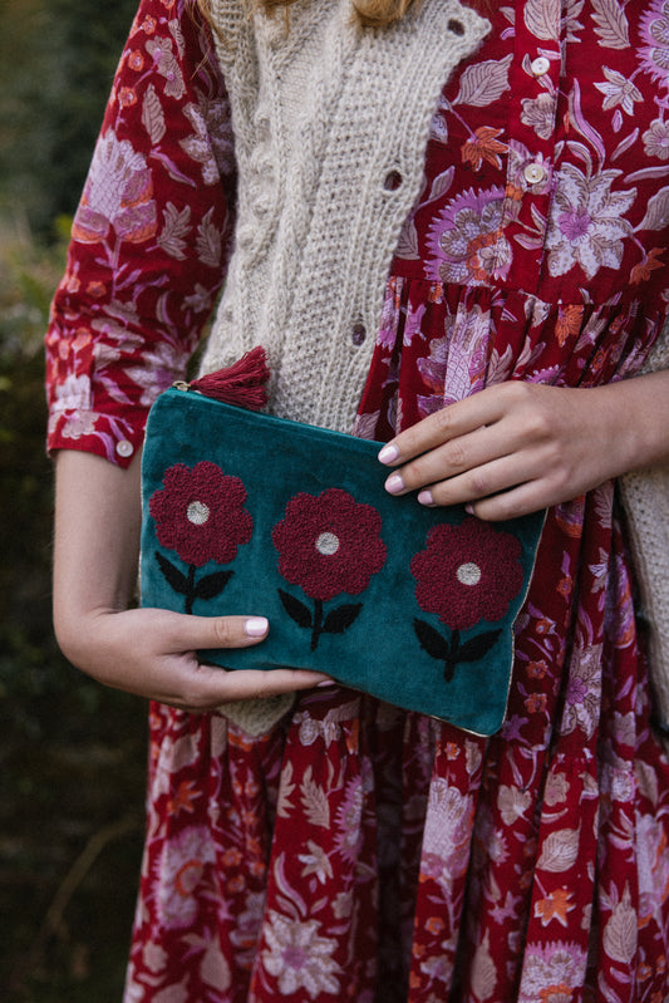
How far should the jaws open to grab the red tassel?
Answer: The width across the red tassel works out to 2.8 cm.
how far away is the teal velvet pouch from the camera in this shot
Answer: The distance between the lens and the teal velvet pouch is 52.7 cm.
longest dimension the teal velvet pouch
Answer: Tip to tip, the teal velvet pouch measures about 23.6 cm.
